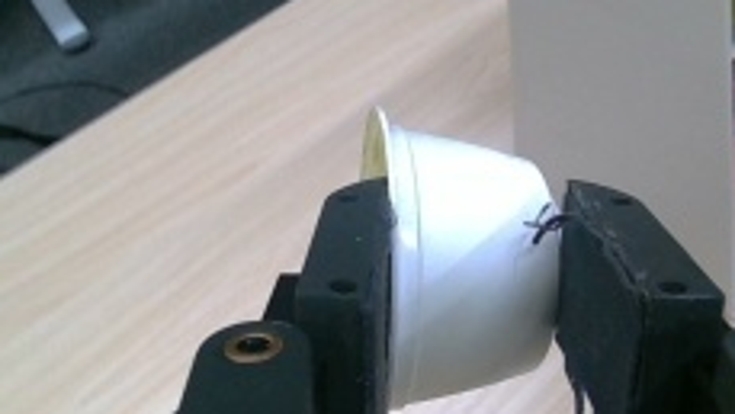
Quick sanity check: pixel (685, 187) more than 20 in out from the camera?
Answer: No
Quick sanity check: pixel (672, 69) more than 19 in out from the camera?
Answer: No
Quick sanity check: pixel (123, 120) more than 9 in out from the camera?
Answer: Yes
